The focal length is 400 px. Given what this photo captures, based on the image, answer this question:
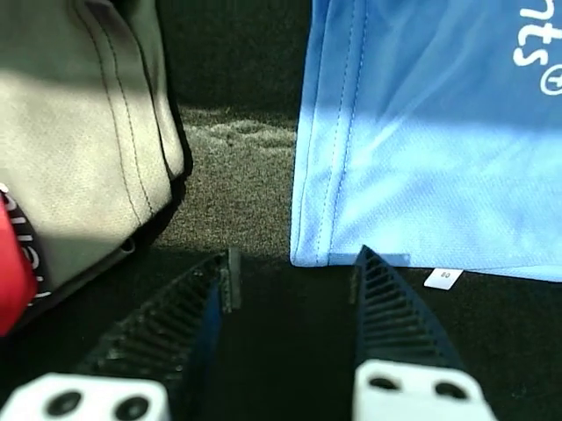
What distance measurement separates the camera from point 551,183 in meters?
0.17

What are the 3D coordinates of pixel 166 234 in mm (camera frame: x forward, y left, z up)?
(180, 47, -14)

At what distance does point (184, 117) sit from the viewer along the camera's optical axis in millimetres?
166

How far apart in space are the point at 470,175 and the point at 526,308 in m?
0.07

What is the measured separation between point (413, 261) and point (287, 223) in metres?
0.06

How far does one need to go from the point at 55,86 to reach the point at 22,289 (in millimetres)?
75

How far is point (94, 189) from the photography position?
0.515 feet

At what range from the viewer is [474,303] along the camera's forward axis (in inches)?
7.46

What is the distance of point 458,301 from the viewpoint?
189 millimetres

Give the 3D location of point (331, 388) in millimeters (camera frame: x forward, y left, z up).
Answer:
(202, -30, -93)

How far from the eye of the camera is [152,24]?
0.501 feet

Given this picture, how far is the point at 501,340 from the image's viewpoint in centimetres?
19.5

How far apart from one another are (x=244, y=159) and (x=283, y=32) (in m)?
0.05

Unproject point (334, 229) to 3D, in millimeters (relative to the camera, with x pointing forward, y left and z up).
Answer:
(182, -29, -11)

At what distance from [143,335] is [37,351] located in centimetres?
14.4

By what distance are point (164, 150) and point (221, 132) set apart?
0.03 meters

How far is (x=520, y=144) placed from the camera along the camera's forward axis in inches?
6.65

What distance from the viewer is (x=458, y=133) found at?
0.17 m
